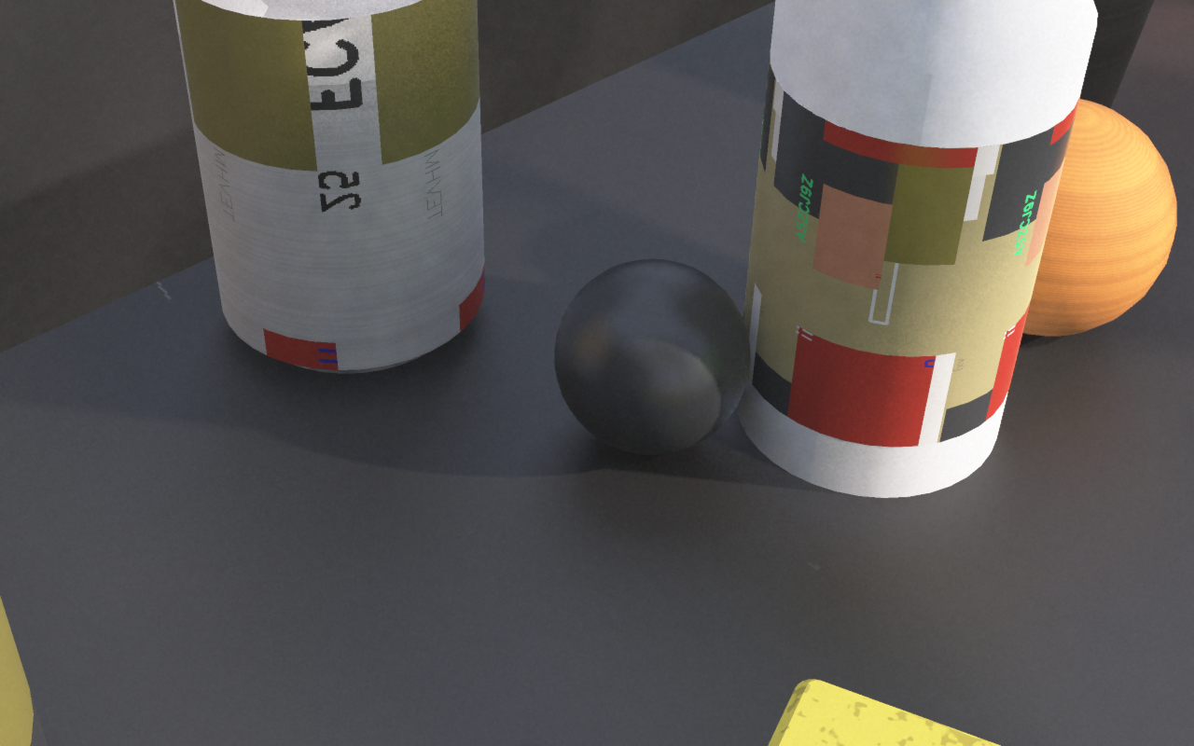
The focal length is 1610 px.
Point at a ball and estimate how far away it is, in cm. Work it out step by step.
Position in the image: (652, 356)
Edge pixels: (554, 357), (749, 357)
Apparent size = 749 - 554 = 195 px
Real size ~ 4.1 cm
Depth = focal length * real size / apparent size = 1610 * 4.1 / 195 = 33.9 cm
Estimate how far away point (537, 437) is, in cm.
36.3
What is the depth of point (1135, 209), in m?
0.359
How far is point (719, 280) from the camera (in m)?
0.411
